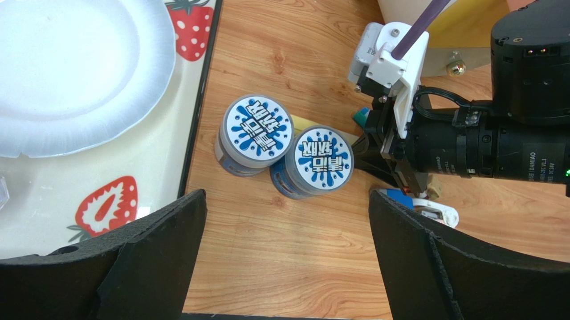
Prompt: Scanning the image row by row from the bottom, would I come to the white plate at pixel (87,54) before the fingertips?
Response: no

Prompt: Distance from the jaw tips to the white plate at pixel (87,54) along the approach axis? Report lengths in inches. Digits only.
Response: 6.6

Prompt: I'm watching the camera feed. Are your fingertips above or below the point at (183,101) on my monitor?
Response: below

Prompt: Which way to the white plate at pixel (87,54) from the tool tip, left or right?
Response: left

